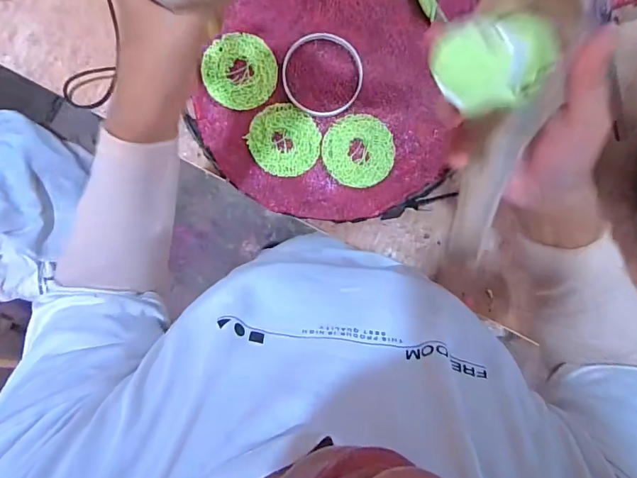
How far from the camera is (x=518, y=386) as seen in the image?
0.275 meters

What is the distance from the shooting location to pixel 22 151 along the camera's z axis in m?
1.043

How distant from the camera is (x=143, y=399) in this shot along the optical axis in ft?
0.813

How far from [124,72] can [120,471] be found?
23.3cm

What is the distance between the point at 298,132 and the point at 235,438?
333 millimetres

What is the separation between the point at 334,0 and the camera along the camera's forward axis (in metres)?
0.471

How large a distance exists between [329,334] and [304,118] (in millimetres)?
264

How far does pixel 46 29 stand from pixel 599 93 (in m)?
0.531

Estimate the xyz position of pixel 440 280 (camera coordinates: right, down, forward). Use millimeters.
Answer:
(146, 50, 506)

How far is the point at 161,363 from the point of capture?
0.907ft

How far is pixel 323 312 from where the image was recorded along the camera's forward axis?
0.319m

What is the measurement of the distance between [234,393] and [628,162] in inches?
20.05

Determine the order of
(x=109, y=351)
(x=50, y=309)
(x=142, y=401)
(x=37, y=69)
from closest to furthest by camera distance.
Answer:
(x=142, y=401) → (x=109, y=351) → (x=50, y=309) → (x=37, y=69)

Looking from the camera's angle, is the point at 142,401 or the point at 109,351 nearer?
the point at 142,401

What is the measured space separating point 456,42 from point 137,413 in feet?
0.818

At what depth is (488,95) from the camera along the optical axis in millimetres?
174

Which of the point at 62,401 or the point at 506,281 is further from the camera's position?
the point at 506,281

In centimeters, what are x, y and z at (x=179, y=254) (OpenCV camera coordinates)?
(-45.9, 5.0, 139.3)

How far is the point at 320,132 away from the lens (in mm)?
474

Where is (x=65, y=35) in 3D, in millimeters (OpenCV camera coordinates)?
(-280, -225, 467)

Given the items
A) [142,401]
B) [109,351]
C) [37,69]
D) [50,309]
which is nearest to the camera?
[142,401]

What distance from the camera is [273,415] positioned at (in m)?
0.247
